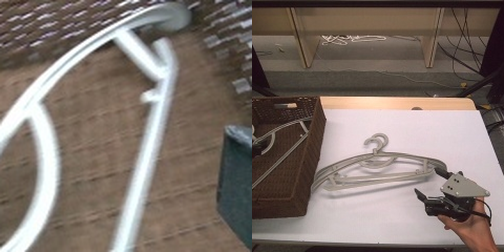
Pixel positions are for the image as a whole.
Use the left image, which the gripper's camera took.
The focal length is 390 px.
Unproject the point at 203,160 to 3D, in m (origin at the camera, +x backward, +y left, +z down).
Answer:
(-0.276, -0.052, 0.024)

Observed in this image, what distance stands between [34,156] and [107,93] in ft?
0.26

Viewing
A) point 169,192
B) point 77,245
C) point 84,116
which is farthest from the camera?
point 84,116

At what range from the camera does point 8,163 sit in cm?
26.5

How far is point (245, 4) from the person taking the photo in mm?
264

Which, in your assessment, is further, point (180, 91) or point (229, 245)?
point (180, 91)

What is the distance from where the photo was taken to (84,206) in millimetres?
250

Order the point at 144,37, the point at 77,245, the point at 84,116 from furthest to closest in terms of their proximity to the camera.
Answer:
1. the point at 144,37
2. the point at 84,116
3. the point at 77,245

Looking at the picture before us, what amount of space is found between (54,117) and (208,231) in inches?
5.27

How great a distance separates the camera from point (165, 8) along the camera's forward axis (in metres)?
0.32

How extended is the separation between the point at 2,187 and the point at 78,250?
0.07m

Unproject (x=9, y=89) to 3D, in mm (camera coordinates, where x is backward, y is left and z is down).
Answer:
(-301, 94, -29)

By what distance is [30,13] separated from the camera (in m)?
0.29

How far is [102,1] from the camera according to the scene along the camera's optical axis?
0.31 meters

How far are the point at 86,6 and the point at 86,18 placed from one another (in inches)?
0.45

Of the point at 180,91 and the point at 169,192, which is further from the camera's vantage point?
the point at 180,91

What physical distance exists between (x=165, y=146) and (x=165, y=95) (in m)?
0.04

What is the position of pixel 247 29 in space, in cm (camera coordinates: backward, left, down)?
(-26.8, -7.9, -6.4)

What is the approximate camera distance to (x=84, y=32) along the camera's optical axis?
1.059ft

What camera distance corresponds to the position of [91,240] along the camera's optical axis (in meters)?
0.24

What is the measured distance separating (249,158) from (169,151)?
184 millimetres

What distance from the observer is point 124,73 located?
0.32 metres
